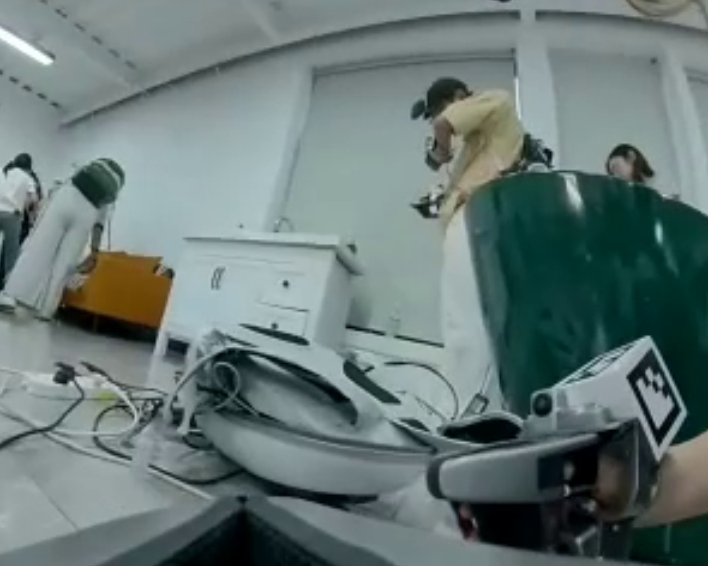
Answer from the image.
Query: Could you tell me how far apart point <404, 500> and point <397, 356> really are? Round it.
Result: ~158 cm.
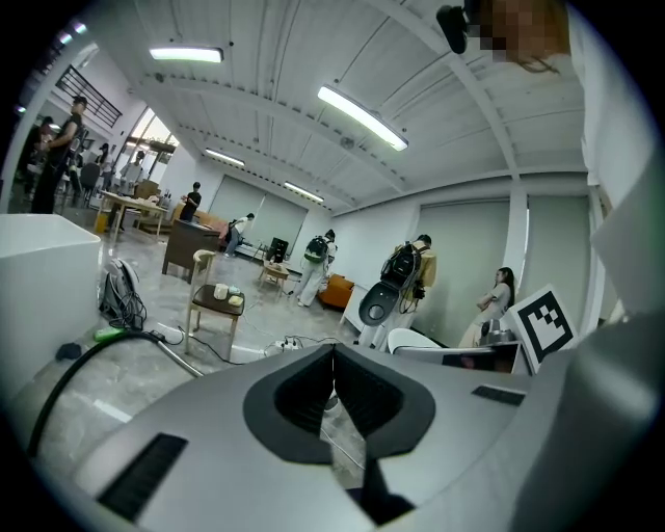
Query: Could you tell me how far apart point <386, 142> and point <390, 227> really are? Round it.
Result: ~162 cm.
